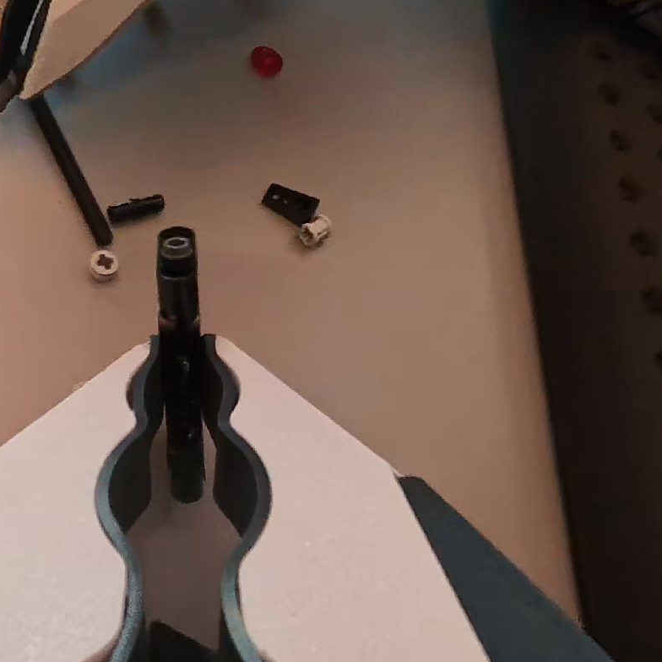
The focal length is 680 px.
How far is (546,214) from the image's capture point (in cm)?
25.8

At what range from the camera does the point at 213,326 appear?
187 millimetres

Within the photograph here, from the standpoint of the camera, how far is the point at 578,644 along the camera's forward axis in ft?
0.246

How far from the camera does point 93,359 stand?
165 mm

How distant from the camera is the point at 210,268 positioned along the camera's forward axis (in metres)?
0.196

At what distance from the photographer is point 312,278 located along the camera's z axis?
0.211 metres

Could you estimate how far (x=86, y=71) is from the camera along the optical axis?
20.7 centimetres

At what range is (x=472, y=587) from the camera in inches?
3.16
